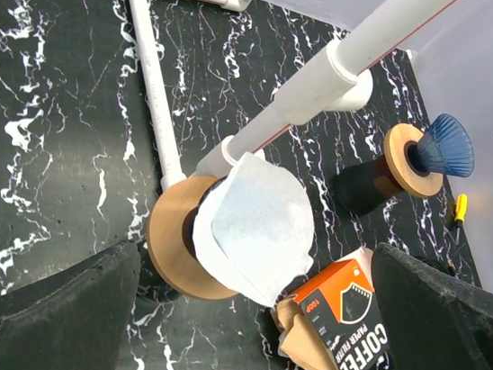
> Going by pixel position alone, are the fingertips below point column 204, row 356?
no
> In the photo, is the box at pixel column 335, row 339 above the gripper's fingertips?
no
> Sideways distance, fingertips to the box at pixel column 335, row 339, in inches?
4 in to the right
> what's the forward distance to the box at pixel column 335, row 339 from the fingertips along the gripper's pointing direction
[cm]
10 cm
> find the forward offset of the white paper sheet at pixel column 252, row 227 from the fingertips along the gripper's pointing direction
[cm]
12 cm
